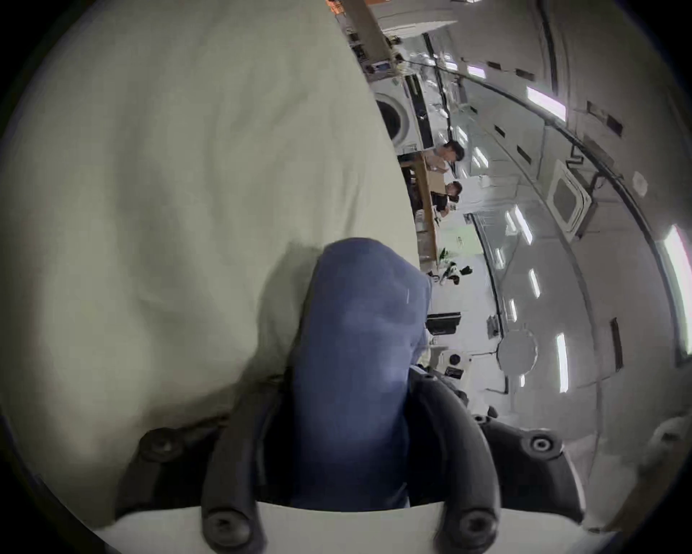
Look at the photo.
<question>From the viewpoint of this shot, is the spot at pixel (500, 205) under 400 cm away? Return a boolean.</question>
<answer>False</answer>
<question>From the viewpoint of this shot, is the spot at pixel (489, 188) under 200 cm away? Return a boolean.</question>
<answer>False</answer>
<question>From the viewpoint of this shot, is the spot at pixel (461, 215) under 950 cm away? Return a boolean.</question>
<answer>True</answer>
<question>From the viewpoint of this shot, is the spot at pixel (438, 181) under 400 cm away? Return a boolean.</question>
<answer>True</answer>
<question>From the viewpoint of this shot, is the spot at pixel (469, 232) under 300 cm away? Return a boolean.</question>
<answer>False</answer>
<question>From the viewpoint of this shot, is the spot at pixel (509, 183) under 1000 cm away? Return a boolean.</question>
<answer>True</answer>
